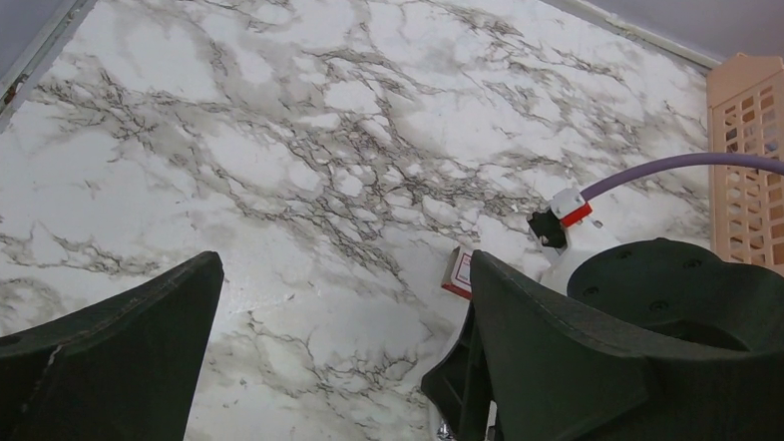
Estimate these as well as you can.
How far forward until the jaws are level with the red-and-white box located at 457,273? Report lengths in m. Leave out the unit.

0.121

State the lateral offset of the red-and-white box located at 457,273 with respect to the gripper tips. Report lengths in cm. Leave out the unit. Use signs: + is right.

9.0

